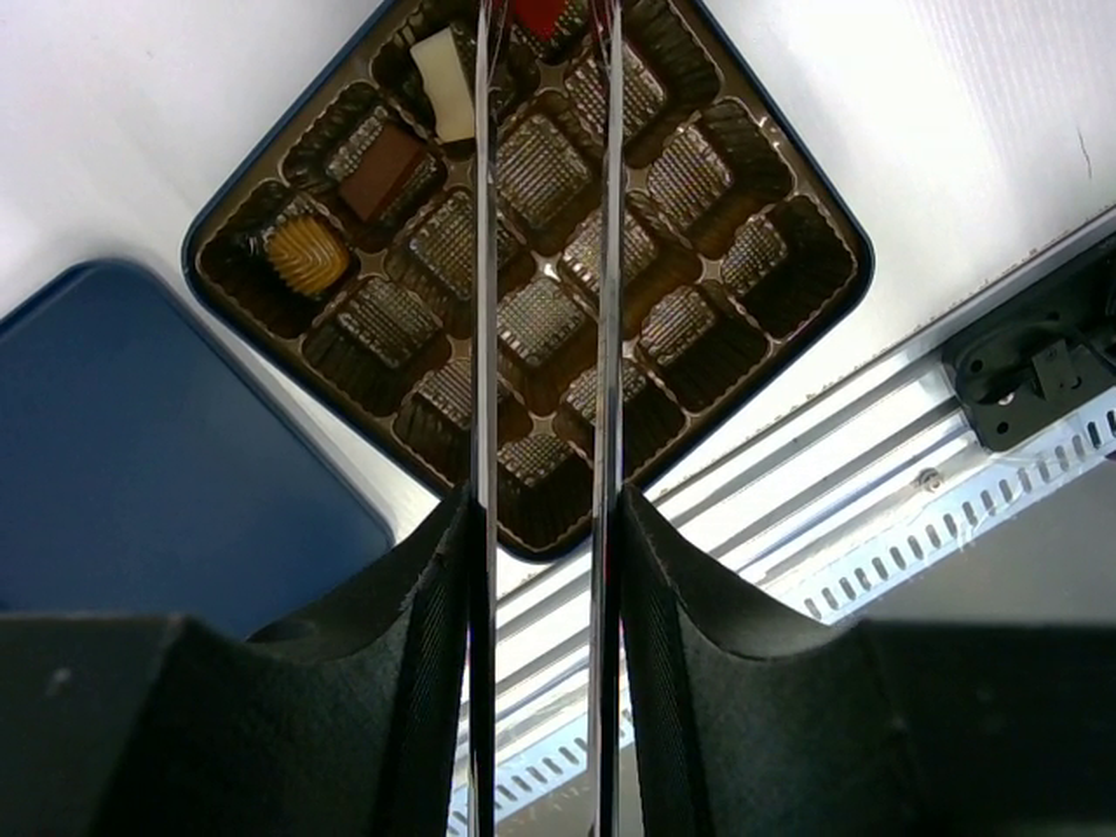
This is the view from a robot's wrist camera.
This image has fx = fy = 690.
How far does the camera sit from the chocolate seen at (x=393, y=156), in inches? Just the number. 9.7
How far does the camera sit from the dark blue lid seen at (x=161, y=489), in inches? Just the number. 12.1
